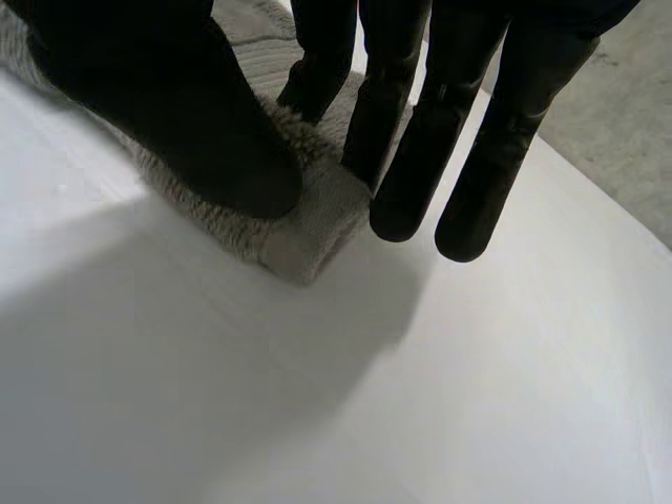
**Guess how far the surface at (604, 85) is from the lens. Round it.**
~19 in

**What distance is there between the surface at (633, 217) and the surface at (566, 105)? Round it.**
~7 in

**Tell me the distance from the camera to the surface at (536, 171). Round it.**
~19 in

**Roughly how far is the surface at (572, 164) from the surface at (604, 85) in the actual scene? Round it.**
~4 in

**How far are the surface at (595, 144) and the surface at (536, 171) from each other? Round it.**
~4 in

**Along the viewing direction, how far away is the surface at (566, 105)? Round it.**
~20 in

